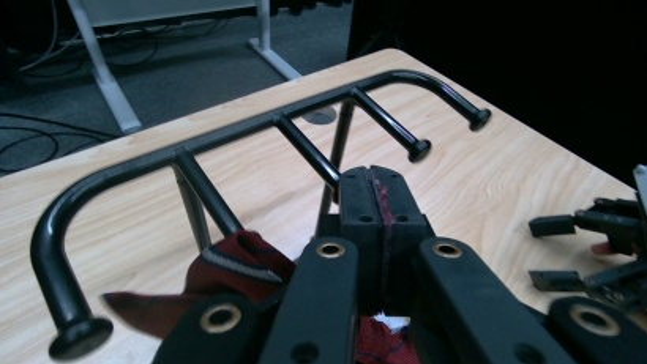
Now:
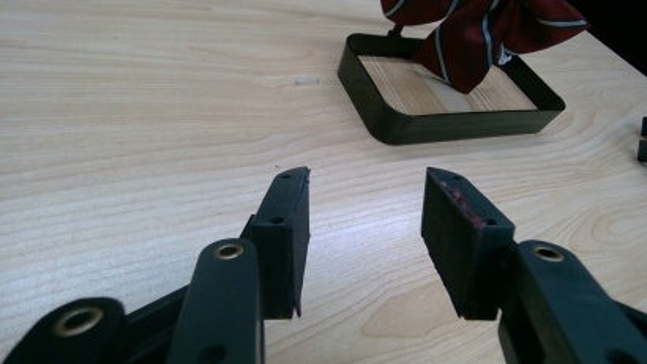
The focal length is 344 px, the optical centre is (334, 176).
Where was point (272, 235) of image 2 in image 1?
on the gripper
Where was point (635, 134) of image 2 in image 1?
[526, 241]
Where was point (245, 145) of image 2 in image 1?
out of view
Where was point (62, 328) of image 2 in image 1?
on the gripper
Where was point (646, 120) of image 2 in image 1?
[532, 224]
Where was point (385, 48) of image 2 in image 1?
hidden
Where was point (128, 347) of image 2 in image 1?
on the gripper
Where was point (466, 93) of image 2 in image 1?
hidden
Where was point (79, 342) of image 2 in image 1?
on the gripper
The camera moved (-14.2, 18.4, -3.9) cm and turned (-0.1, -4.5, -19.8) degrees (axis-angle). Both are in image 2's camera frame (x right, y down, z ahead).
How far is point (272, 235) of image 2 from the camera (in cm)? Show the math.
Same point in image 1: it moves with the camera, so can't triangulate
Depth ≈ 7.4 cm
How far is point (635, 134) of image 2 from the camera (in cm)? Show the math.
Same point in image 1: (526, 241)
Lens distortion: small
Without the rotation = (526, 241) rotated by (0.1, 4.5, 19.8) degrees = (527, 312)
Shift in y = 312 − 134 = 178 px
Pixels from centre = 312 − 176 = 136 px
Depth = (focal length × move down − pixels from centre × move ahead) / shift = (344 × 18.4 − 136 × (-3.9)) / 178 = (6329.6 − (-530.4)) / 178 = 6860 / 178 = 38.5 cm
